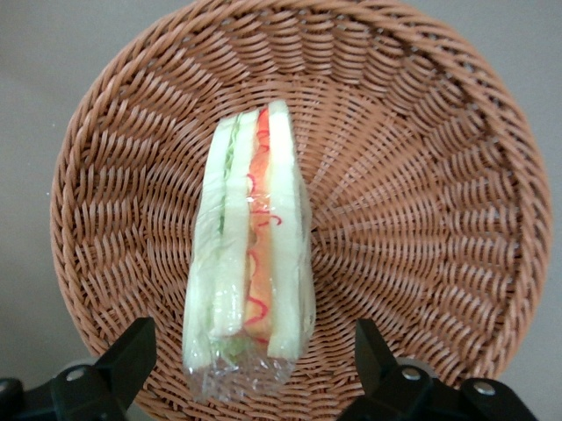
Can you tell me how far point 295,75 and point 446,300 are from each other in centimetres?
18.0

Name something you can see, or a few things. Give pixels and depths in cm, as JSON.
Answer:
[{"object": "sandwich", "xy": [250, 254], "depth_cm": 15.0}]

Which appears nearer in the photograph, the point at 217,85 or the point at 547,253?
the point at 547,253

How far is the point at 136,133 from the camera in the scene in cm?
22.0

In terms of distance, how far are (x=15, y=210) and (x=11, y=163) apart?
0.036 meters

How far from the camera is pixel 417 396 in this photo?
0.094m

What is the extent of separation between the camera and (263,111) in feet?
0.666

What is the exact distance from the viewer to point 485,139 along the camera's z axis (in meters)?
0.188

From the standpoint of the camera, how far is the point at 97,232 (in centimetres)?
22.8

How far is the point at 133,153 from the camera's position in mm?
227

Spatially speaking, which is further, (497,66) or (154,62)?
(497,66)

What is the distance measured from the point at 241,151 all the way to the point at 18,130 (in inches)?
7.38

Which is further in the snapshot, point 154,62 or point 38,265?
point 38,265

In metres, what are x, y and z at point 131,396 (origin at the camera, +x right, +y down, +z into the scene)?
(-0.056, 0.067, 0.125)

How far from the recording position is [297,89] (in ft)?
0.732

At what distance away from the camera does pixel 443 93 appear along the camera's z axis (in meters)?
0.190

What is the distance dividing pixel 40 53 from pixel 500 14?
31.1 cm

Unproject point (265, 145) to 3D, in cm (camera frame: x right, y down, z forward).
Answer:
(-1.0, -3.8, 18.5)
